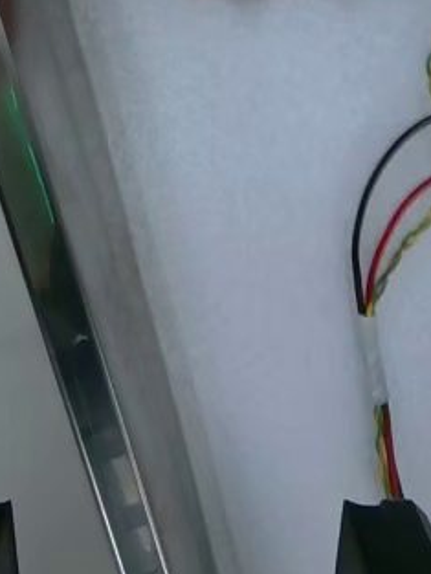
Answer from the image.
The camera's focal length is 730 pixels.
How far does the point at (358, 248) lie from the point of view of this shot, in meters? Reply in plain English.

Looking through the camera, the point at (358, 248) is about 0.183 meters away.

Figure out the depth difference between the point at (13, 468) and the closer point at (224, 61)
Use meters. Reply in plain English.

Relative to the point at (224, 61), the point at (13, 468) is further back by 0.041 meters.

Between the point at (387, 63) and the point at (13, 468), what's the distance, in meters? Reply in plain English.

Measured point to point, the point at (387, 63) and the point at (13, 468) are 0.148 meters apart.

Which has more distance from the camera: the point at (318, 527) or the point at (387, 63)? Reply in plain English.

Comparing the point at (387, 63) with the point at (318, 527), the object at greater depth is the point at (318, 527).

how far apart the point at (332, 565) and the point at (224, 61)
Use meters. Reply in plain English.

The vector from the point at (332, 565) to the point at (224, 61) has a length of 0.139 meters.

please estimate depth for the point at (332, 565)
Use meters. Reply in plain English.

Seen from the camera, the point at (332, 565) lies at a depth of 0.212 meters.

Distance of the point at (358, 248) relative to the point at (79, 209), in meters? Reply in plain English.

The estimated distance from the point at (358, 248) to the point at (79, 209) is 0.070 meters.

